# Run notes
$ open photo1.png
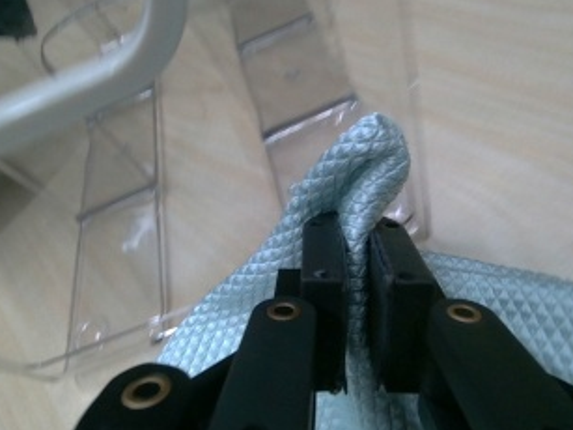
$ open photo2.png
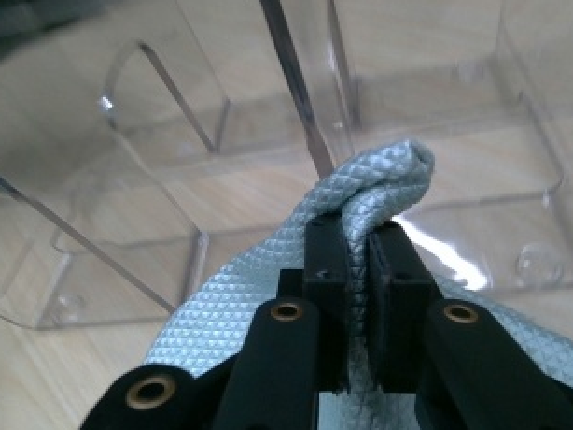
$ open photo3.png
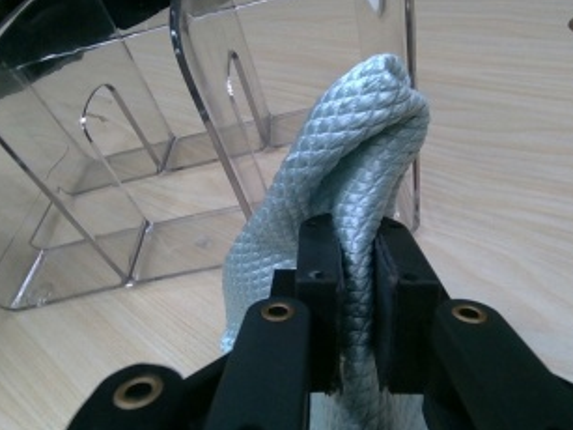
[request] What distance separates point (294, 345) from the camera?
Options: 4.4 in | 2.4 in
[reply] 2.4 in
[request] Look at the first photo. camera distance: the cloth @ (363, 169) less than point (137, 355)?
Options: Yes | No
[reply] Yes
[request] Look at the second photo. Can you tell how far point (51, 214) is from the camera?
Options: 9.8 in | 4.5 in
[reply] 9.8 in
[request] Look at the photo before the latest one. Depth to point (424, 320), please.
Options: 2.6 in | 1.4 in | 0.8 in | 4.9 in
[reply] 2.6 in
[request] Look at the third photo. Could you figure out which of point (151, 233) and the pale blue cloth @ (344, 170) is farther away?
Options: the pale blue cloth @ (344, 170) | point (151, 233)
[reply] point (151, 233)
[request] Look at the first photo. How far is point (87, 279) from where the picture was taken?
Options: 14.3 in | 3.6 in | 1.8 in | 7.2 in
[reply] 7.2 in
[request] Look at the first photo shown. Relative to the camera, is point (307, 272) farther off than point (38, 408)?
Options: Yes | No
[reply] No
